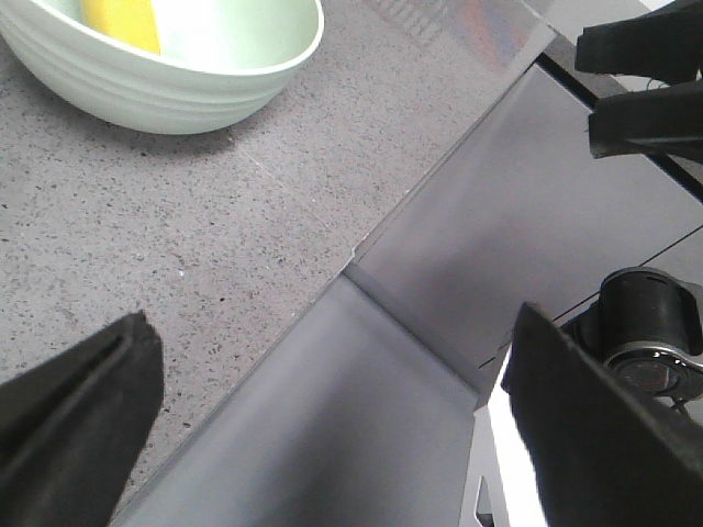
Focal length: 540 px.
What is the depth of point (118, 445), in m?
0.086
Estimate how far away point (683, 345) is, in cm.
39.0
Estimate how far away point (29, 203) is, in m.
0.286
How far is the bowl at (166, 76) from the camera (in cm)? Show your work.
Physical span: about 13.9 cm
Edges: (26, 67), (297, 67)
Span in pixels = 297 - 26 = 271 px
Distance = focal length * physical span / span in pixels = 540 * 13.9 / 271 = 27.7 cm
